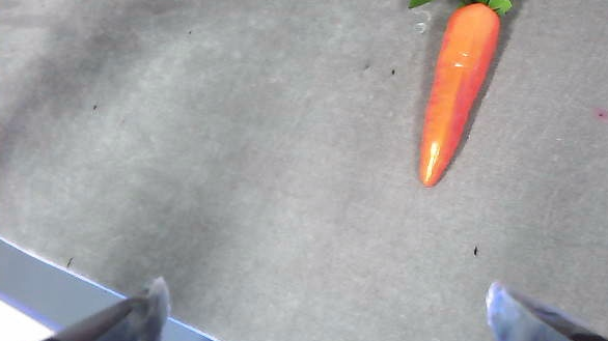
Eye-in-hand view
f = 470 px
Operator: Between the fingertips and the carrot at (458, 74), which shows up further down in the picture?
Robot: The fingertips.
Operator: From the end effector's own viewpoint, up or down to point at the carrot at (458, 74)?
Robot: Up.
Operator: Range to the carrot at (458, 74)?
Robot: Approximately 13.5 inches.
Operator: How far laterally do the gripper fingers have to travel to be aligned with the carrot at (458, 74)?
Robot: Right by 3.7 inches.
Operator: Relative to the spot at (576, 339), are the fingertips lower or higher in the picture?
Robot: Higher.
